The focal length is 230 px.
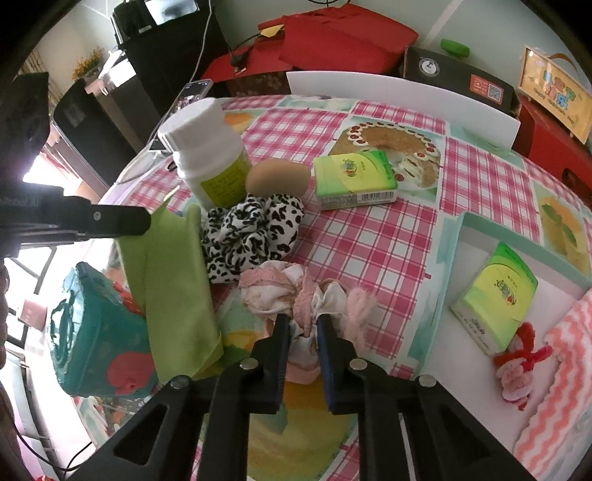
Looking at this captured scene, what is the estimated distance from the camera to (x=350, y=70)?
266 mm

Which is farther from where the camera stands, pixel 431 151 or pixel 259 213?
pixel 431 151

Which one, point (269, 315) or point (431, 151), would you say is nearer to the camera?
point (269, 315)

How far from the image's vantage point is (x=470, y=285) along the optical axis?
0.354 feet

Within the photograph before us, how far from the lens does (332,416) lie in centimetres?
11.1

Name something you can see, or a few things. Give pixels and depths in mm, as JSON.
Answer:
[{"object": "leopard scrunchie", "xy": [248, 233], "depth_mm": 145}, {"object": "pink scrunchie", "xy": [292, 292], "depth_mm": 131}, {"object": "white tray", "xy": [481, 241], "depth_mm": 129}]

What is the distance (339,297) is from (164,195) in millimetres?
247

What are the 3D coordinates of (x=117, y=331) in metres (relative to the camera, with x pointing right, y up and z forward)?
(-0.107, -0.041, 0.096)

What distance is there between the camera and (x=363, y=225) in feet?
0.559

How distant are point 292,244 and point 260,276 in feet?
0.107

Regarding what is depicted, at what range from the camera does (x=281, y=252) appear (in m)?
0.152

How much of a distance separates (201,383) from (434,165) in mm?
249

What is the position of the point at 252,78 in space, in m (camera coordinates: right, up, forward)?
(-0.130, 0.494, 0.459)

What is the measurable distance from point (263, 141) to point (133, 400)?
313 millimetres

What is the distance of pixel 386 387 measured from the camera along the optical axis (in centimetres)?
6.3

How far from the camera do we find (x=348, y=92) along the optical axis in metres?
0.295

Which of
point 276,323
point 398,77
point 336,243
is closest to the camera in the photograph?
point 276,323

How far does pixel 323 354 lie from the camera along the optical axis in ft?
0.296
